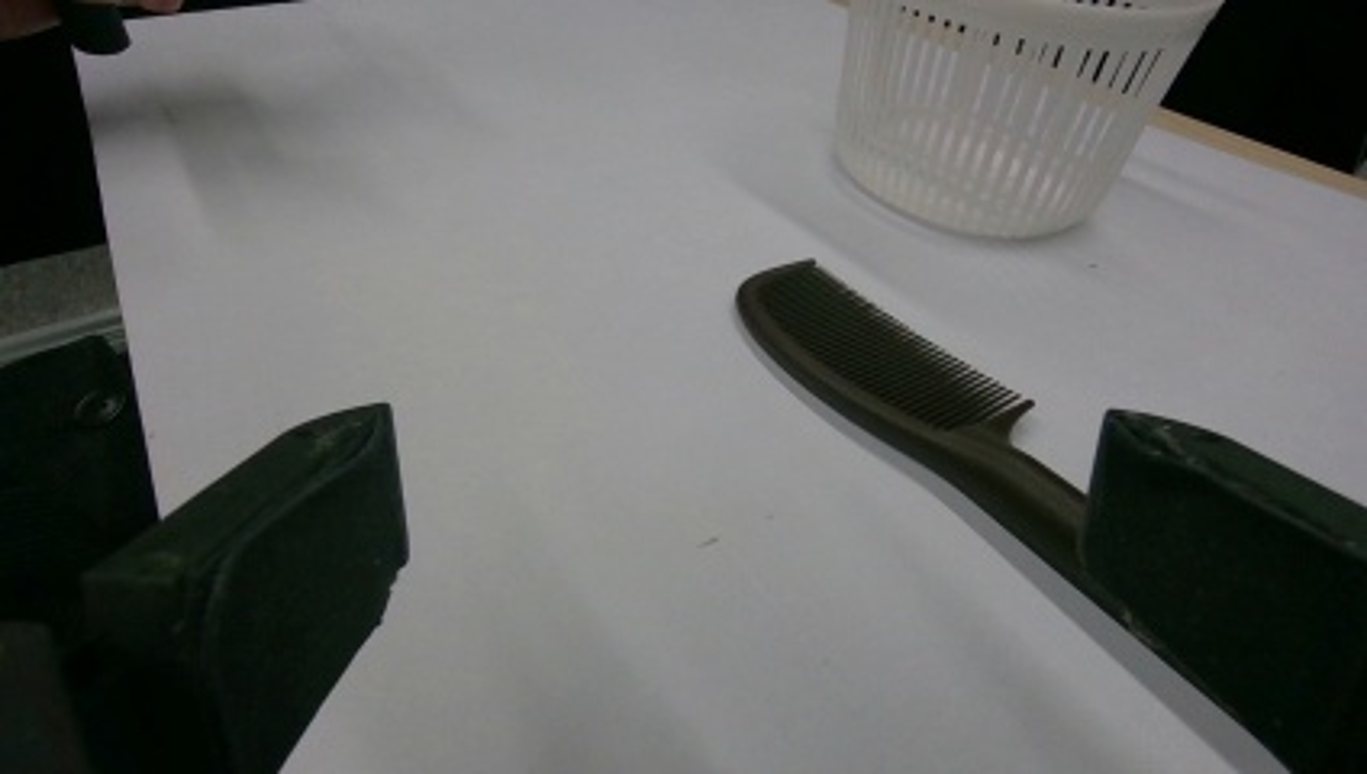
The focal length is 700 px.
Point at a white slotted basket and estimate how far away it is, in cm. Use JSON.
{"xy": [997, 88], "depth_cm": 25.6}
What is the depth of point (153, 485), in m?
0.210
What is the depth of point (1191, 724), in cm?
15.7
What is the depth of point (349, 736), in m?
0.149
